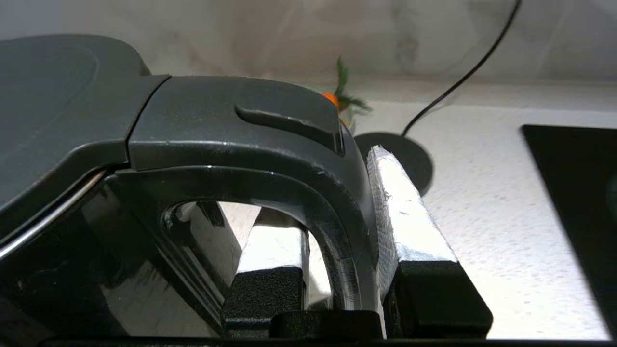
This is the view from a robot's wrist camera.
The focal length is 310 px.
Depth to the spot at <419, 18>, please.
19.1 inches

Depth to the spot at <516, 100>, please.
20.9 inches

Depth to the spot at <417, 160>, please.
17.6 inches

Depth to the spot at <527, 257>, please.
13.9 inches

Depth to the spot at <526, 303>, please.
12.6 inches

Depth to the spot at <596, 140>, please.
18.3 inches

